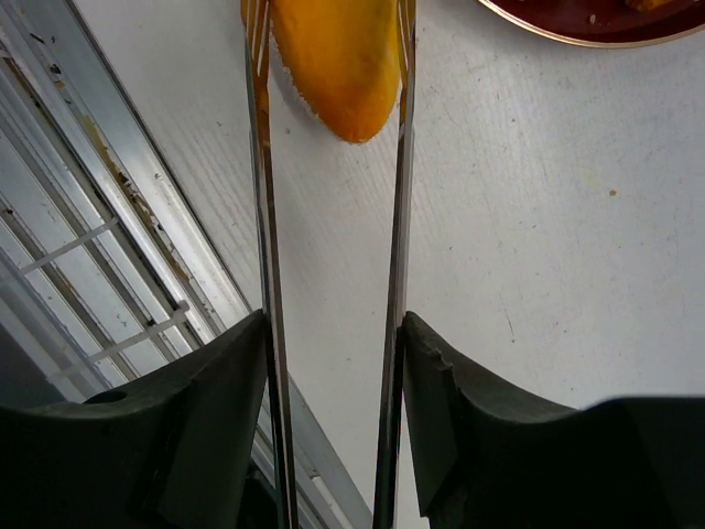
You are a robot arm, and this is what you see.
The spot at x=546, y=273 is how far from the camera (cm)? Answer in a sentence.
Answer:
The spot at x=546, y=273 lies at roughly 30.1 centimeters from the camera.
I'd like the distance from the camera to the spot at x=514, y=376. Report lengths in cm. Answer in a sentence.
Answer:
The distance between the lens and the spot at x=514, y=376 is 32.7 centimeters.
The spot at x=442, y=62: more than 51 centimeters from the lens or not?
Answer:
No.
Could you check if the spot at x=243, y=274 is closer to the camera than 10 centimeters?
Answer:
No.
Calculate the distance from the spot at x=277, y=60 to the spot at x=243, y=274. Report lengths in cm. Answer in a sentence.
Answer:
The segment joining the spot at x=277, y=60 and the spot at x=243, y=274 has a length of 12.7 centimeters.
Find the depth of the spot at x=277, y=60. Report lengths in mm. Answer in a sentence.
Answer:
The spot at x=277, y=60 has a depth from the camera of 234 millimeters.
